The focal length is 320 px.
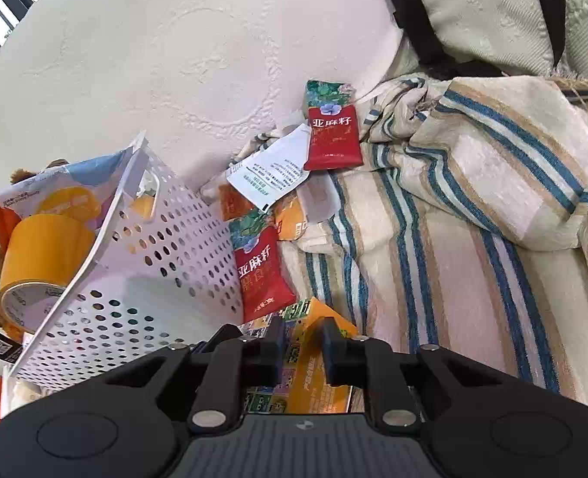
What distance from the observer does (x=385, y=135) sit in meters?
0.286

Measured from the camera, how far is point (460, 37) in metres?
0.275

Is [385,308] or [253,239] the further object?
[253,239]

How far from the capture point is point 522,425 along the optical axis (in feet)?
0.143

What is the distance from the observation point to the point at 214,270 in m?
0.277

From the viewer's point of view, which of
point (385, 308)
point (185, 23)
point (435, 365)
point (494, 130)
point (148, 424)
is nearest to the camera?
point (148, 424)

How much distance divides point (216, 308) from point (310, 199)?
14.3 cm

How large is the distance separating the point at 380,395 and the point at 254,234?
0.921ft

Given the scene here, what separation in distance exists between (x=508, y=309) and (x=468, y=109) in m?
0.135

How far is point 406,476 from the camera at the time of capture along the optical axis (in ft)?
0.128

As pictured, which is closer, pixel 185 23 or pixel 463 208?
pixel 463 208

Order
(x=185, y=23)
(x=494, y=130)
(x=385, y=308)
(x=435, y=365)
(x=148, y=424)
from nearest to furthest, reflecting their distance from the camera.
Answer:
(x=148, y=424) < (x=435, y=365) < (x=494, y=130) < (x=385, y=308) < (x=185, y=23)

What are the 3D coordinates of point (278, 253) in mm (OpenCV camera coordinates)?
(-15, 14, 310)

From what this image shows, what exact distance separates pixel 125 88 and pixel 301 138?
0.242 m

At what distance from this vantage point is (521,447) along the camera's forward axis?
0.124 ft

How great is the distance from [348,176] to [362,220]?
0.064 meters

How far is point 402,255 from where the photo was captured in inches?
9.08

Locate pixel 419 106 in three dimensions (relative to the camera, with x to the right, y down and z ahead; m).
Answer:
(0.109, -0.117, 0.250)

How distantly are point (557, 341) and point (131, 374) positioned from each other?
0.185 metres

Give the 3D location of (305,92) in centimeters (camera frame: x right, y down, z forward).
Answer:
(1.3, -18.4, 37.6)

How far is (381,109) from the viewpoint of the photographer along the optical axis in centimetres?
30.0

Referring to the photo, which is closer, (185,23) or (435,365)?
(435,365)

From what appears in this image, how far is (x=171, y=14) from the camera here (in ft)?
1.000
